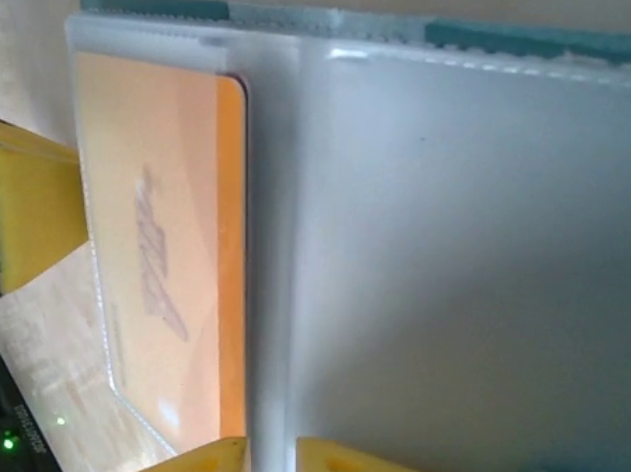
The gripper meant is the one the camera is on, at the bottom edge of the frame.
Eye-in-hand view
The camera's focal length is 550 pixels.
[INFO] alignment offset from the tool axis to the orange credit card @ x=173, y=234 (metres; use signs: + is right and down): (-0.018, -0.032)
